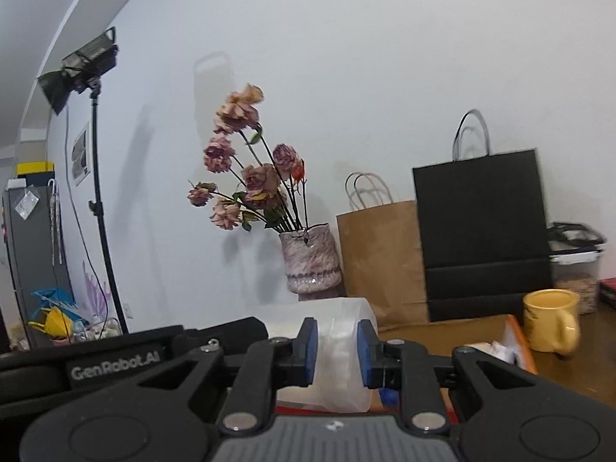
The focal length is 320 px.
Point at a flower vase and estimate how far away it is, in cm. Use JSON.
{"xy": [309, 254], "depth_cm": 72.7}
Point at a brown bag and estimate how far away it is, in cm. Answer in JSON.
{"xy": [379, 238], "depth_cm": 70.3}
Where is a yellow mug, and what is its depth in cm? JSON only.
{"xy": [551, 324], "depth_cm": 39.7}
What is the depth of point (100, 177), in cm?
142.4
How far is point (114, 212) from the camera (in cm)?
138.0
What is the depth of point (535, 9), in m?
0.476
